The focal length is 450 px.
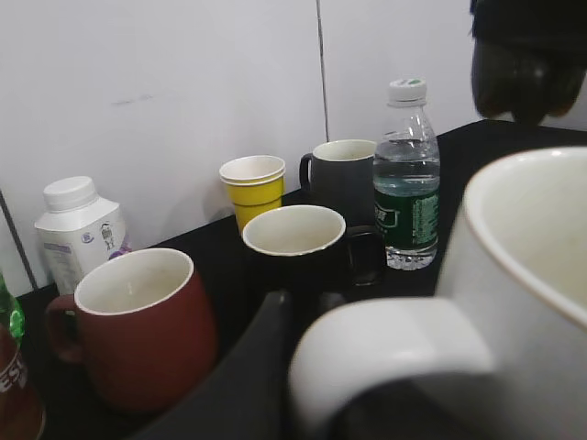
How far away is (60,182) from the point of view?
0.387 meters

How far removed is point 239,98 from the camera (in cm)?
54.4

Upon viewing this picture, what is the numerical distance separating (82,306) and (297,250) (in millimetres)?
164

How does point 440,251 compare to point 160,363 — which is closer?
point 160,363

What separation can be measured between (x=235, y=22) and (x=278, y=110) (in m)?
0.119

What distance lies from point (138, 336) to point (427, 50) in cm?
64.5

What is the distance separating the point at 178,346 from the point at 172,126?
283 mm

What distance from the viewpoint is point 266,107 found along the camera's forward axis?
571 millimetres

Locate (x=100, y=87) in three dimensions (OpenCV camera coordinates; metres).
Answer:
(-0.189, -0.115, 0.445)

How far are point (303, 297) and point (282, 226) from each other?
0.074 metres

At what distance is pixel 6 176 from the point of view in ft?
1.362

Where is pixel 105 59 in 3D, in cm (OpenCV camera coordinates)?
(-18.3, -14.2, 44.1)

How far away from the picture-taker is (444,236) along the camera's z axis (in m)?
0.459

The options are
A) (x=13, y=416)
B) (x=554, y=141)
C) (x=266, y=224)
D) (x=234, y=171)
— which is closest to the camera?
(x=13, y=416)

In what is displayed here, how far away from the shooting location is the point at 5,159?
0.411 metres

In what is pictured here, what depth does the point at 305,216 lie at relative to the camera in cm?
37.1

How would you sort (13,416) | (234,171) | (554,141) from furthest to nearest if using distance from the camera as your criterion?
(554,141), (234,171), (13,416)

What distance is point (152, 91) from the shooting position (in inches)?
18.77

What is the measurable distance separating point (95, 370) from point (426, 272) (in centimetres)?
27.5

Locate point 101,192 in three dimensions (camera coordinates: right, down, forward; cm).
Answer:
(-19.9, -1.3, 47.0)

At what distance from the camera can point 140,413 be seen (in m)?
0.291

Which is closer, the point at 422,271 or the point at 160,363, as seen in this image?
the point at 160,363
